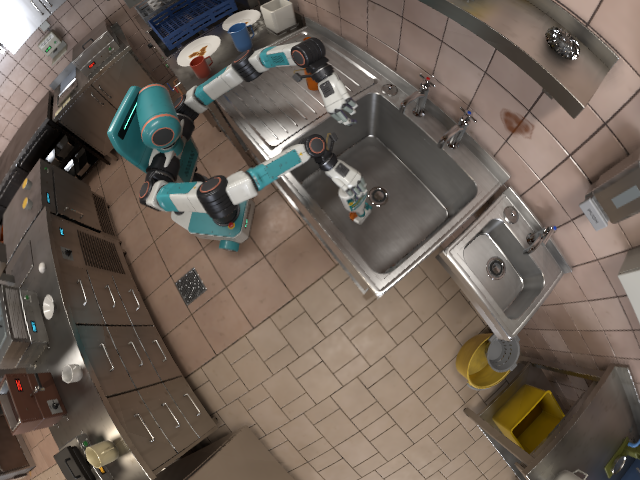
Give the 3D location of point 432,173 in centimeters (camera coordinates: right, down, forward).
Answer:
(45.9, -27.1, 107.5)

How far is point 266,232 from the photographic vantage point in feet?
6.119

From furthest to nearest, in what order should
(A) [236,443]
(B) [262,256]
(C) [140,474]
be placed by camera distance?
(B) [262,256] → (A) [236,443] → (C) [140,474]

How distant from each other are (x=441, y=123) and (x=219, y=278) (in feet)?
5.238

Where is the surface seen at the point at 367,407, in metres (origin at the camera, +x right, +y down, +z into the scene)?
(0.292, 1.028, 1.520)

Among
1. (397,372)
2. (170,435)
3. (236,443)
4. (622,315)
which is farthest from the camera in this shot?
(397,372)

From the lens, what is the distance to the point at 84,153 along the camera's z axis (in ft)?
7.057

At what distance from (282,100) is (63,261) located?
4.818ft

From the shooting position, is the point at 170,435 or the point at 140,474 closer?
the point at 140,474

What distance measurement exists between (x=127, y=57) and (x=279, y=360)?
8.130ft

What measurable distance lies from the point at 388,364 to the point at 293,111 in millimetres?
1464

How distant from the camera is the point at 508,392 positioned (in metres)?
1.253

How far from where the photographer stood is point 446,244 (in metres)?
1.634

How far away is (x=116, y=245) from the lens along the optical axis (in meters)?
1.797

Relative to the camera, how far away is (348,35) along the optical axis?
1.013 meters

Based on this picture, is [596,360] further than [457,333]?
No

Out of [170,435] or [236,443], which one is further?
[236,443]

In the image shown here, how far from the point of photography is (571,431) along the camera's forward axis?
0.604 m

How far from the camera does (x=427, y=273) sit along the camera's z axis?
1.685 metres

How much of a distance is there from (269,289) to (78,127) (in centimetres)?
210.2

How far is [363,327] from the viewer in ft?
5.410

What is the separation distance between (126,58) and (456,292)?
2.915m

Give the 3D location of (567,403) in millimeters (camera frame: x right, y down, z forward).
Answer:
(1635, 1080, 1139)
